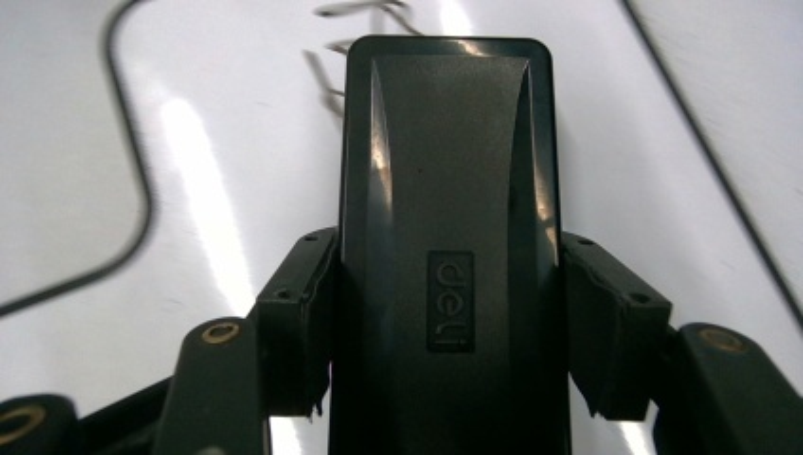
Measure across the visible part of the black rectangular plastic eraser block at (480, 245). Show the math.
Physical size ≈ 4.1 cm
Endpoints: (341, 245), (557, 245)
Size in the image = 557 - 341 = 216 px
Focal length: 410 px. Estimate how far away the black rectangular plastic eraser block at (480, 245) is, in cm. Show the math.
Depth = focal length × physical size / size in the image = 410 × 4.1 / 216 = 7.8 cm
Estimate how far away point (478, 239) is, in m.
0.077
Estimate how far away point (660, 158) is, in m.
0.125
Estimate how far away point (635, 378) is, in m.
0.063
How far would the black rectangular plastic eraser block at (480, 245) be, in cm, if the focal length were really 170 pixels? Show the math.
Depth = focal length × physical size / size in the image = 170 × 4.1 / 216 = 3.2 cm
